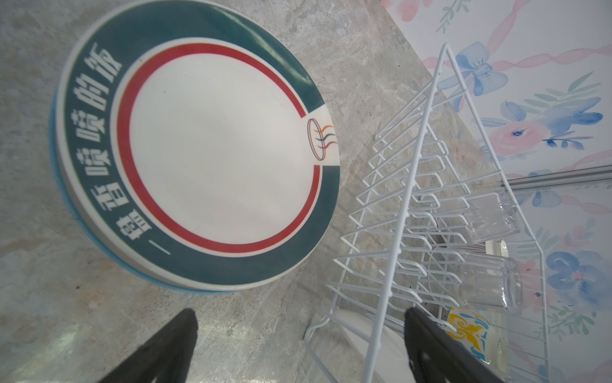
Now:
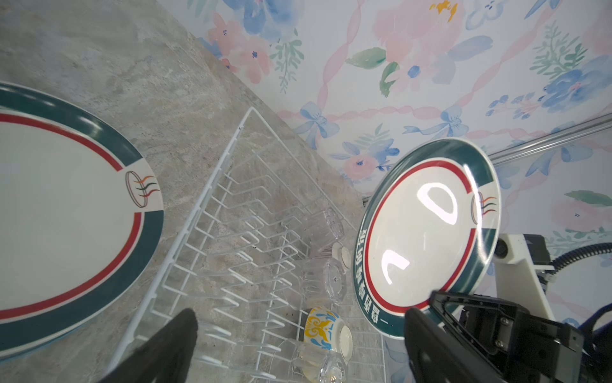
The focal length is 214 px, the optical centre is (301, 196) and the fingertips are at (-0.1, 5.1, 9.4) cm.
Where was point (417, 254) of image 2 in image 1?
out of view
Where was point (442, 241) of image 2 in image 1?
out of view
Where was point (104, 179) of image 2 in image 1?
[290, 126]
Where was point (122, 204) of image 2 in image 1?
[303, 155]
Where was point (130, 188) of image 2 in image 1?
[310, 137]
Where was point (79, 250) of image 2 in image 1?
[272, 197]
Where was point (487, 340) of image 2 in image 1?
out of view
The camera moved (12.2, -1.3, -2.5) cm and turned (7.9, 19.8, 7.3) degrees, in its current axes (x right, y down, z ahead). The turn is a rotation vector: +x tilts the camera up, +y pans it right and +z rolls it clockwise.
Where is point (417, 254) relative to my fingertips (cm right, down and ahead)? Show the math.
In image 1: out of view, so can't triangulate
Depth ≈ 21.9 cm
Right of the camera ≈ 11.9 cm
Down from the camera ≈ 5.5 cm
Offset = (right, down, depth) − fingertips = (11.9, 5.5, 21.9) − (-0.1, 5.1, 9.4) = (12.0, 0.4, 12.5) cm
Would the fingertips close on that exact spot? no
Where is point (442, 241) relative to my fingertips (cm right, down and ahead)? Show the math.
In image 1: out of view, so can't triangulate
Depth ≈ 22.2 cm
Right of the camera ≈ 14.8 cm
Down from the camera ≈ 4.3 cm
Offset = (right, down, depth) − fingertips = (14.8, 4.3, 22.2) − (-0.1, 5.1, 9.4) = (14.9, -0.8, 12.8) cm
Would the fingertips close on that exact spot? no
